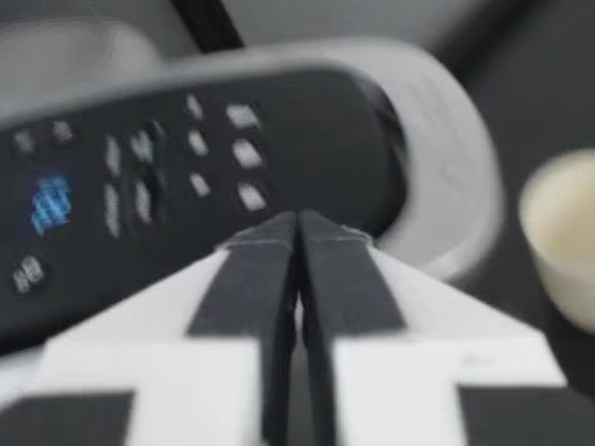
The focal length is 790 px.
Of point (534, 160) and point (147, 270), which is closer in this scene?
point (147, 270)

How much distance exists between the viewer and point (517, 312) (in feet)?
1.562

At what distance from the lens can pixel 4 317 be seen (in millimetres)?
196

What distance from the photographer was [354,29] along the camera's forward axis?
516mm

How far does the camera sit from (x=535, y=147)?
534 mm

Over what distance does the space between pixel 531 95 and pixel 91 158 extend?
410 mm

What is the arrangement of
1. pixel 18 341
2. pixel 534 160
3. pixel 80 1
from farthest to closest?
pixel 534 160, pixel 80 1, pixel 18 341

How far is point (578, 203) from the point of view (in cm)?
44.1

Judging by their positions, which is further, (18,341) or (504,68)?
(504,68)

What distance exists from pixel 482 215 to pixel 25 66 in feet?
0.615

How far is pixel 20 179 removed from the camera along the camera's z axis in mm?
221

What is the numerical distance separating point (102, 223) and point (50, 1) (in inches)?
8.74

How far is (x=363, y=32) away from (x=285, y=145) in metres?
0.333

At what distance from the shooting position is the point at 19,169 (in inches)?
8.81

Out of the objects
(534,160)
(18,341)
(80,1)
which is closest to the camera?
(18,341)

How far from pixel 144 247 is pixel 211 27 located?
262 millimetres

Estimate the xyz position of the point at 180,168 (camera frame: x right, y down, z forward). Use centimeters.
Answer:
(-3.1, -1.5, 21.1)

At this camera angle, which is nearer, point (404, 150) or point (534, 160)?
point (404, 150)

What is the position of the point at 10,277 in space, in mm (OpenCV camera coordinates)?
(-73, 14, 202)

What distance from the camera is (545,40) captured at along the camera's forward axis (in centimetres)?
57.4

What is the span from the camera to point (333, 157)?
0.206m

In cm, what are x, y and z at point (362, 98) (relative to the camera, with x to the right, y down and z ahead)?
(1.8, -3.4, 21.8)

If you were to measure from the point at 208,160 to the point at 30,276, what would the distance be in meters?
0.054
